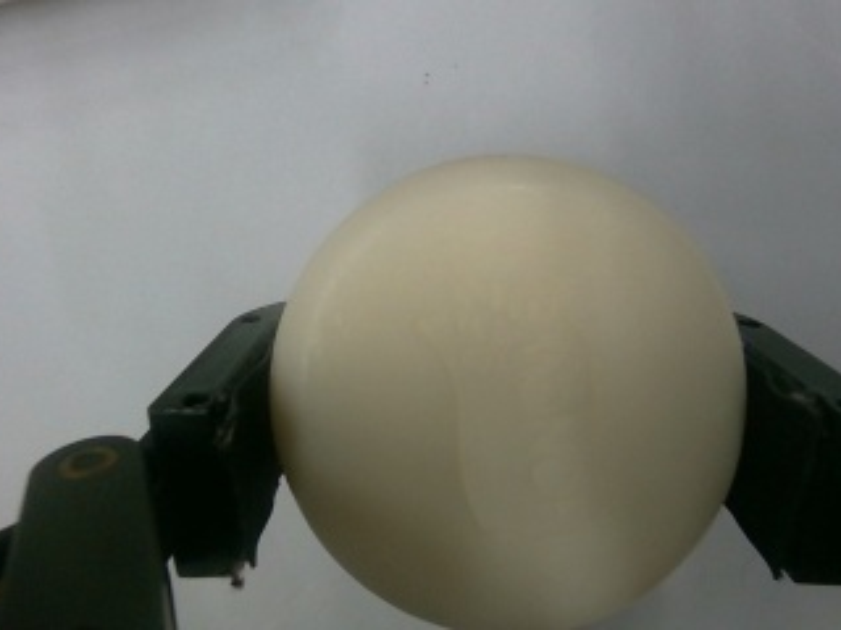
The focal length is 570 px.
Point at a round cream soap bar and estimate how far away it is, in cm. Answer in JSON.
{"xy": [508, 395], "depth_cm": 7.0}
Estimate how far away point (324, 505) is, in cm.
7.5
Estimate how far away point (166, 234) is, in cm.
13.7
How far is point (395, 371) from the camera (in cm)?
7.1
